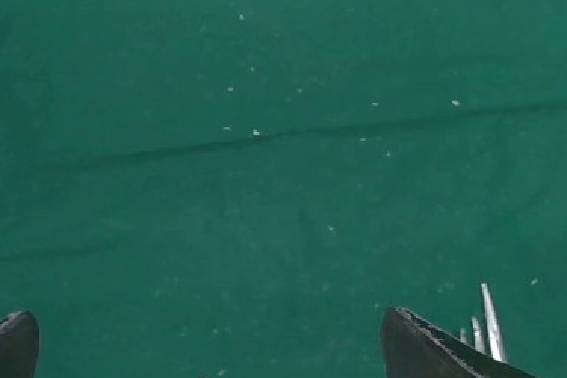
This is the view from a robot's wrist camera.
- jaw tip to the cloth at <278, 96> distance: 24 centimetres.
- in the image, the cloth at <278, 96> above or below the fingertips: Above.
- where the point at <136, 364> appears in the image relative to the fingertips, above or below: Below.
